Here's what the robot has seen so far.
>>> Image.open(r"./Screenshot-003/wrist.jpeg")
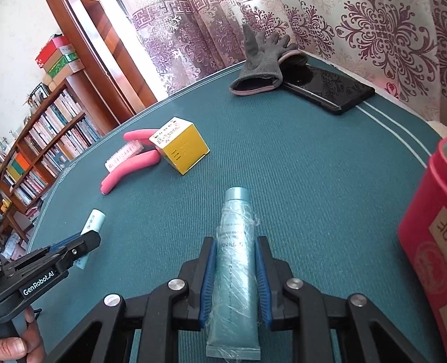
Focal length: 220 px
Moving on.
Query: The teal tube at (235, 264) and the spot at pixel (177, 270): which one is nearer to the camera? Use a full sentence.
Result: Of the spot at pixel (177, 270) and the teal tube at (235, 264), the one nearer the lens is the teal tube at (235, 264).
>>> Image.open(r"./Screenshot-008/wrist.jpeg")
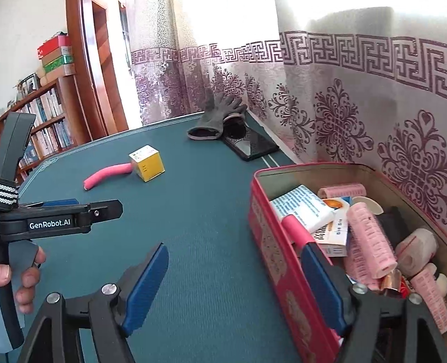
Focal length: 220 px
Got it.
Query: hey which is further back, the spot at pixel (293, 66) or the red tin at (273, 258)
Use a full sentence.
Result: Of the spot at pixel (293, 66) and the red tin at (273, 258), the camera is farther from the spot at pixel (293, 66).
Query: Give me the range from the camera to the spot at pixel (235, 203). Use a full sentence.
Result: The spot at pixel (235, 203) lies at roughly 0.300 meters from the camera.
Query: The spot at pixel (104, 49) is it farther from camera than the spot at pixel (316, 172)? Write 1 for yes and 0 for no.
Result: 1
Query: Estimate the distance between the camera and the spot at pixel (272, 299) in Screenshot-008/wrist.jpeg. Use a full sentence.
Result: The estimated depth of the spot at pixel (272, 299) in Screenshot-008/wrist.jpeg from the camera is 0.174 meters.
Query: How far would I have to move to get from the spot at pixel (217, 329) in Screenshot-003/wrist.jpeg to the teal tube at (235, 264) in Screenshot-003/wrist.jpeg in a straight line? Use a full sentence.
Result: Going straight from the spot at pixel (217, 329) in Screenshot-003/wrist.jpeg to the teal tube at (235, 264) in Screenshot-003/wrist.jpeg covers 0.036 meters.
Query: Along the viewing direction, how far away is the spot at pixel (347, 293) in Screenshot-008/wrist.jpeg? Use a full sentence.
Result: From where the picture was taken, the spot at pixel (347, 293) in Screenshot-008/wrist.jpeg is about 0.065 meters away.
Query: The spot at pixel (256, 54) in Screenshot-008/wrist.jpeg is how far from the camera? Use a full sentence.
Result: In camera coordinates, the spot at pixel (256, 54) in Screenshot-008/wrist.jpeg has a depth of 0.408 meters.
